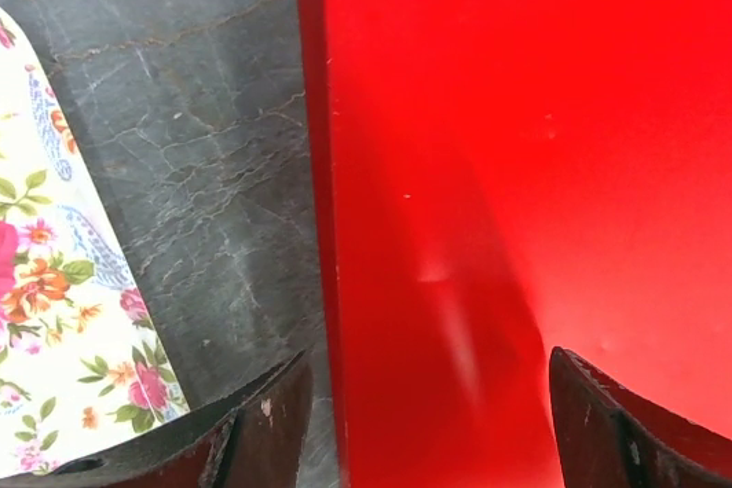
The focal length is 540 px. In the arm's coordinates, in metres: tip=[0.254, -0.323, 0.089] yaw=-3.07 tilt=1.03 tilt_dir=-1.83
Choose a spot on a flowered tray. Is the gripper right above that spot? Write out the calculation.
Flowered tray: at (80, 374)
Spot straight below the gripper: (414, 363)
Offset right in the image ≈ -0.088 m
Offset up in the image ≈ -0.004 m
Image right, in the arm's axes = (cos(yaw), sin(yaw)) = (cos(-3.07), sin(-3.07)) = (-0.997, -0.072)
Image up, in the arm's axes = (-sin(yaw), cos(yaw)) = (0.072, -0.997)
Move = offset right × image right + offset up × image up = -0.088 × (-0.997, -0.072) + (-0.004) × (0.072, -0.997) = (0.087, 0.010) m
Goal = tip + move = (0.254, -0.323) + (0.087, 0.010) = (0.341, -0.313) m
Length of the move = √(0.087² + 0.010²) = 0.088 m
Lined up (within 0.02 m)? 0.088 ≥ 0.02, so no
